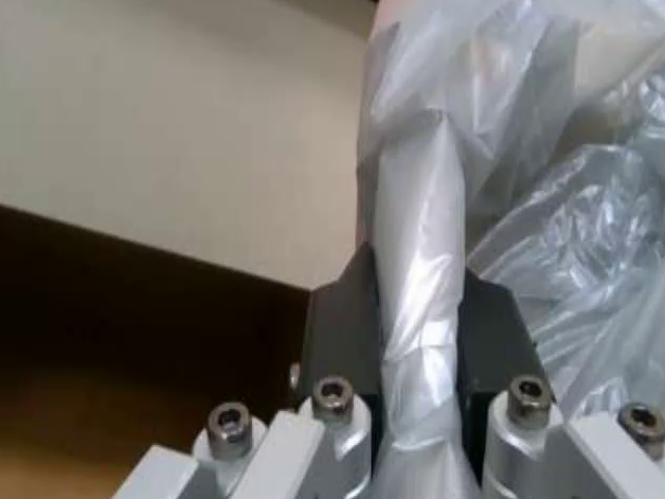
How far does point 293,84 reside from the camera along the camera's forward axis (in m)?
0.30

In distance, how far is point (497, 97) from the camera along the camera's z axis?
0.13 metres

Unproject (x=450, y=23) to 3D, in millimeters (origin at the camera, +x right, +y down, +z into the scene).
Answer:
(30, -43, 132)

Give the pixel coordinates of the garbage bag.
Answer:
(423, 351)

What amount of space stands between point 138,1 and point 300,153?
105mm

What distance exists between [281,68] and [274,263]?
3.57 inches

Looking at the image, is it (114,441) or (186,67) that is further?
(114,441)

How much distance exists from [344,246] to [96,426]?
1.045 ft

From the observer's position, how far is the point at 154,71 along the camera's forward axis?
0.29m

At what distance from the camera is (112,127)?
290 mm

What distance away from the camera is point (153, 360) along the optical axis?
608mm

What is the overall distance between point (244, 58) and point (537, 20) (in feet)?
0.62

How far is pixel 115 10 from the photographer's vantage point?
27.3 cm

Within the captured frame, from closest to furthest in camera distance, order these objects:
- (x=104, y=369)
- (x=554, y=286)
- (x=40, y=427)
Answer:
(x=554, y=286) < (x=40, y=427) < (x=104, y=369)

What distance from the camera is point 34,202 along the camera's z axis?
29.4 centimetres

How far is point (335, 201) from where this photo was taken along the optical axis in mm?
328

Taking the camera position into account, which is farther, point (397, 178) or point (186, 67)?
point (186, 67)

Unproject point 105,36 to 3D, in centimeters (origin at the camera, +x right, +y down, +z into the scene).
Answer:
(-11.9, -8.4, 27.6)
